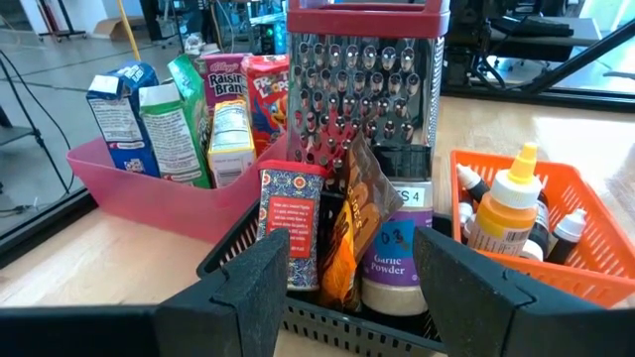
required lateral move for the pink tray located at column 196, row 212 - Left
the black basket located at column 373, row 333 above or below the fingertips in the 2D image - Below
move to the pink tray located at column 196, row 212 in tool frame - Left 11.5 cm, down 6.2 cm, forward 15.0 cm
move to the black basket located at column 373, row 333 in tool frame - Right 1.9 cm, down 8.3 cm, forward 4.0 cm
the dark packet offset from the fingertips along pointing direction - 5.3 cm
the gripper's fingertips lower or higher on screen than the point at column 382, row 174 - Lower
